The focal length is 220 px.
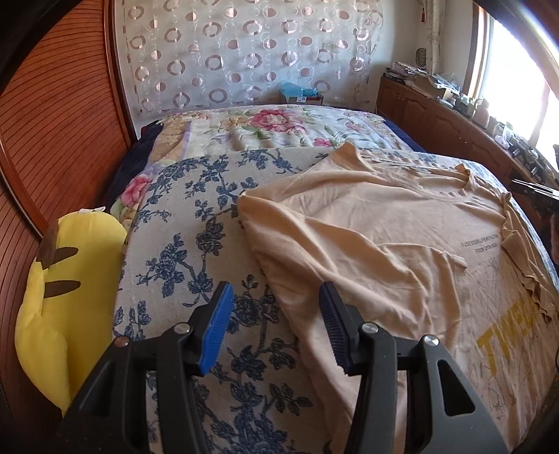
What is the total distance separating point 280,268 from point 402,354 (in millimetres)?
92

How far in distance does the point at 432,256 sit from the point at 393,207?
63 millimetres

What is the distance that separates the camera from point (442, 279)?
0.140 m

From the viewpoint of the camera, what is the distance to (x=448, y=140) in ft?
3.608

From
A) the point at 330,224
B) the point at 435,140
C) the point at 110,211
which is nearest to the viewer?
the point at 330,224

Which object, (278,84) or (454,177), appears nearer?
(454,177)

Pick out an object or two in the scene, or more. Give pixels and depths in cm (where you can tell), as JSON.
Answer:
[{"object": "yellow plush toy", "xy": [52, 297]}, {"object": "beige T-shirt", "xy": [384, 244], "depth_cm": 16.0}, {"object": "ribbed wooden panel", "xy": [52, 122]}, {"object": "blue-flowered blanket", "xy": [182, 227], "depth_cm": 17.7}]

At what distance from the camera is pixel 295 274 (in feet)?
0.436

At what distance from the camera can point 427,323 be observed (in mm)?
118

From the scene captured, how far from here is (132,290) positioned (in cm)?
13.5

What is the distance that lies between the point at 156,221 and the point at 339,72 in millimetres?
2089

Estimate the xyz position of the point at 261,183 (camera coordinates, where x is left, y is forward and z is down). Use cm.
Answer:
(1.6, 21.7, -5.0)

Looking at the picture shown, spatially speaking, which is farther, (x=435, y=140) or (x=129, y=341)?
(x=435, y=140)

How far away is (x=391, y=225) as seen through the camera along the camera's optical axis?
17.9 cm

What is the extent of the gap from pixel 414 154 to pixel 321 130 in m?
0.747

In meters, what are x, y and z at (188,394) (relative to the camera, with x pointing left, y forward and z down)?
(0.026, 0.046, 0.048)

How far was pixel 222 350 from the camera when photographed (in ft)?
0.379

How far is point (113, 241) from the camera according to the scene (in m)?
0.302
